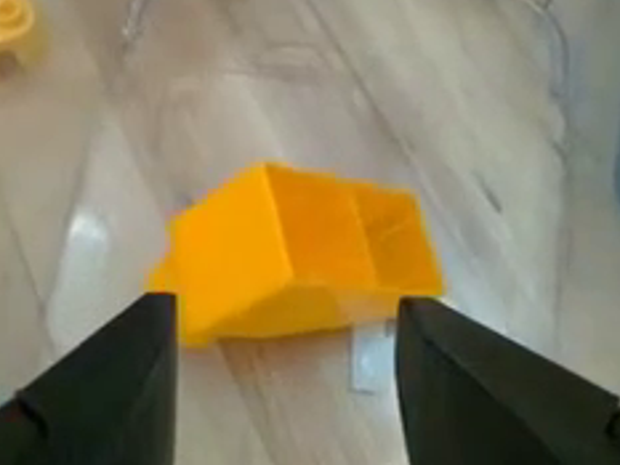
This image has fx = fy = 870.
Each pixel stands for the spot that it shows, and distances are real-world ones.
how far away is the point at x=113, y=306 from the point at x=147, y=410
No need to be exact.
7in

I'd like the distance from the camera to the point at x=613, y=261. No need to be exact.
11in

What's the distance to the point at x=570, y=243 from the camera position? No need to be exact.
11in

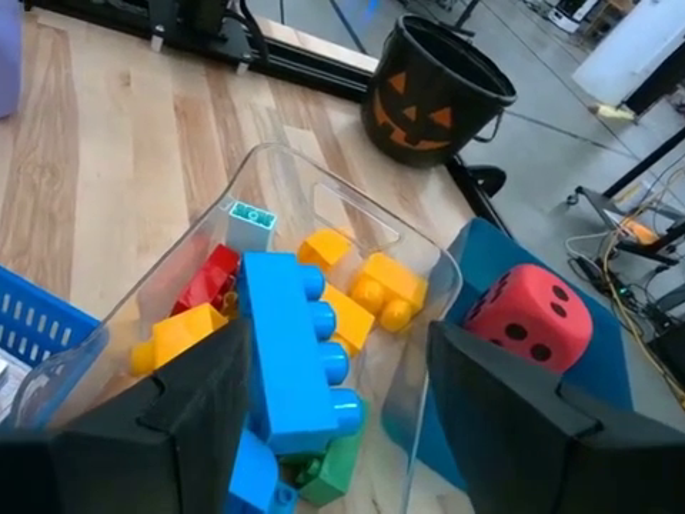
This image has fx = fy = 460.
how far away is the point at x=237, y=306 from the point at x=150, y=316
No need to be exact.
2in

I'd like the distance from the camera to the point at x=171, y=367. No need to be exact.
3in

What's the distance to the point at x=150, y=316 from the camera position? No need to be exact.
11in

